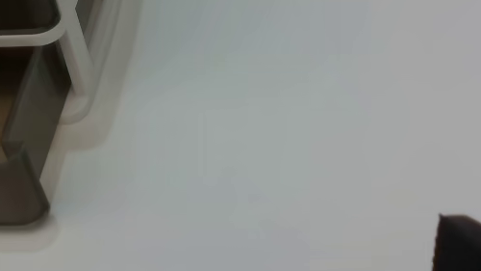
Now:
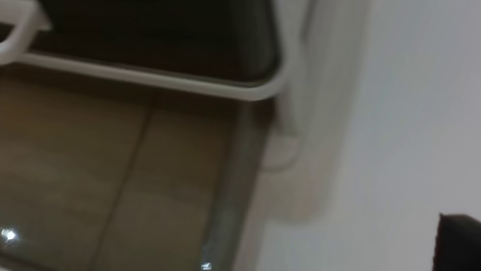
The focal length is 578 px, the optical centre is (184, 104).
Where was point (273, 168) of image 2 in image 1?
[70, 119]
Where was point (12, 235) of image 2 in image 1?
out of view
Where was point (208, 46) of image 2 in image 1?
[7, 2]
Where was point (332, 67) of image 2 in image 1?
[112, 60]
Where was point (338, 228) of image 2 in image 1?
[116, 146]
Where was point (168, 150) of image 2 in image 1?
out of view
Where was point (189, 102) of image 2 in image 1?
[7, 87]
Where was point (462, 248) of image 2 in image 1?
on the gripper
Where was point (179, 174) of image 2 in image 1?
out of view
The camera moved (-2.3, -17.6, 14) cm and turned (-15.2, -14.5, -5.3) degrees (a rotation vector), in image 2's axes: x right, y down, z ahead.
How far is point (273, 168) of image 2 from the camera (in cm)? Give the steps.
Same point in image 1: (70, 119)
Lens distortion: small
Corrected for the turn = (70, 119) rotated by (15.2, 14.5, 5.3) degrees = (224, -41)
Disparity in y = -41 - 168 = -209 px
Pixels from centre = -41 - 104 = -145 px
Depth = (focal length × move down - pixels from centre × move ahead) / disparity = (578 × (-17.6) - (-145) × 14) / (-209) = (-10172.8 - (-2030)) / (-209) = -8142.8 / (-209) = 39.0 cm
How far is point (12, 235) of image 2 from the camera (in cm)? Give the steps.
Same point in image 1: out of view, so can't triangulate
Estimated depth ≈ 40.0 cm
